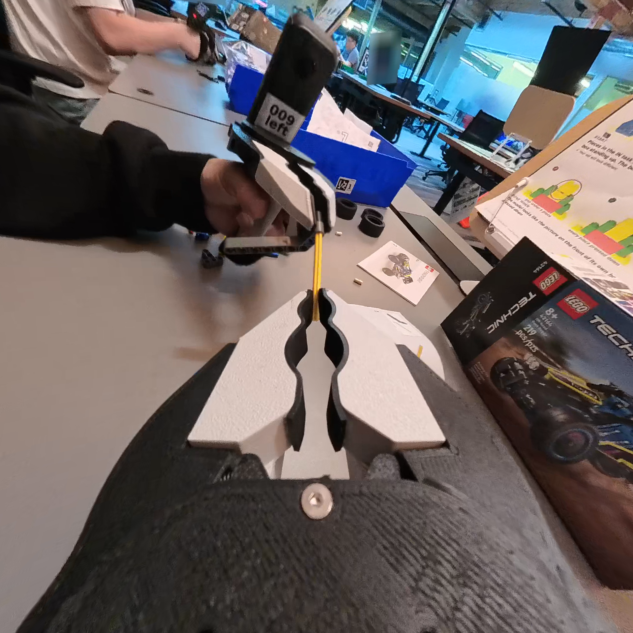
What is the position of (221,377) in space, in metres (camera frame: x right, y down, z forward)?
(-0.029, 0.018, 0.081)

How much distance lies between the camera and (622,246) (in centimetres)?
29.1

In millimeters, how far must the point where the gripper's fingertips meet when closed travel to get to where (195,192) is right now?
186

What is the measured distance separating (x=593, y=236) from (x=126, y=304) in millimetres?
501

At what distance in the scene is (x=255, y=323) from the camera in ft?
0.860

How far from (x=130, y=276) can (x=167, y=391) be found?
0.129 metres

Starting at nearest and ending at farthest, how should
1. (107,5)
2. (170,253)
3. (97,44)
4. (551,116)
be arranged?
(170,253)
(107,5)
(97,44)
(551,116)

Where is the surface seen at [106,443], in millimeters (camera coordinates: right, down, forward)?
(-128, 77, 162)

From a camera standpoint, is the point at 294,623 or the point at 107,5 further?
the point at 107,5

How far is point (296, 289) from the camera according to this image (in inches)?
12.51

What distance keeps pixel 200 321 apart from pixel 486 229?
0.397 metres

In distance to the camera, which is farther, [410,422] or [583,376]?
[583,376]

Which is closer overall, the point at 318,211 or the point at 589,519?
the point at 318,211

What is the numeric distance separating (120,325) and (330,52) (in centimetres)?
27.4

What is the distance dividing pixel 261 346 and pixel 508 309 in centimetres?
28.2

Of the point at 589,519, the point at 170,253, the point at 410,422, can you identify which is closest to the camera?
the point at 410,422

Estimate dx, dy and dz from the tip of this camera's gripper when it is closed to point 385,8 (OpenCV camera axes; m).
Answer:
(1.257, -5.559, 4.657)

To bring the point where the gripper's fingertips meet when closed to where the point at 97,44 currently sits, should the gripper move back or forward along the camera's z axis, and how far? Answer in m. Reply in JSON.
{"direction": "forward", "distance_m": 0.709}

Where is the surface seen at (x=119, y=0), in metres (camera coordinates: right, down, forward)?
(-0.595, -0.951, 0.800)

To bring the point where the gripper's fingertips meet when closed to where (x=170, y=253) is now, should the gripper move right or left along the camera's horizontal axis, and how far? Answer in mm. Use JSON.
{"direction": "left", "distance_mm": 159}

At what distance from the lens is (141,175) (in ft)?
0.812

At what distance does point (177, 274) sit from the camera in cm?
27.3

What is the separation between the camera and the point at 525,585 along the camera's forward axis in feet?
0.132

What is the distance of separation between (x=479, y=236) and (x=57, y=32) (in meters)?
1.342

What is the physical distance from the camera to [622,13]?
14.334 ft

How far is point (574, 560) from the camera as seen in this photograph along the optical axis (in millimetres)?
206

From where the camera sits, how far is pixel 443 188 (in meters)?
4.277
